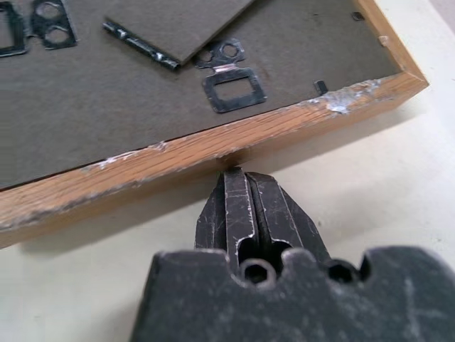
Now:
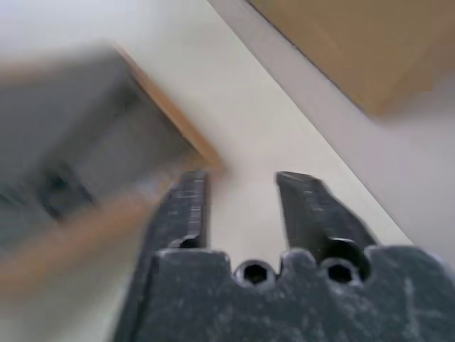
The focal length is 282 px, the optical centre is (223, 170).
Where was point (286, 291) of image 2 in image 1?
on the gripper
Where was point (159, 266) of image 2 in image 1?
on the gripper
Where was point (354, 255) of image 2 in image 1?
on the gripper
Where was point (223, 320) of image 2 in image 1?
on the gripper
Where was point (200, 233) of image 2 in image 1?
on the gripper
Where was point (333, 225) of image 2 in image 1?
on the gripper
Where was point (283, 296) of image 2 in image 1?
on the gripper
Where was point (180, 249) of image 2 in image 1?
on the gripper
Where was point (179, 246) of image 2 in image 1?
on the gripper
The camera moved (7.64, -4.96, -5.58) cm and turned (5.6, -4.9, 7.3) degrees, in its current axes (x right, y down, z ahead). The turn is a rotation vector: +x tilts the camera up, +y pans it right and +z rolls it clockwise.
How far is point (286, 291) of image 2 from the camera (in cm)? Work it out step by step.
In image 1: it moves with the camera, so can't triangulate
Depth by eye ≈ 5.0 cm
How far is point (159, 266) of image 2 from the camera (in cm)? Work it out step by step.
In image 1: it moves with the camera, so can't triangulate
Depth by eye ≈ 5.4 cm
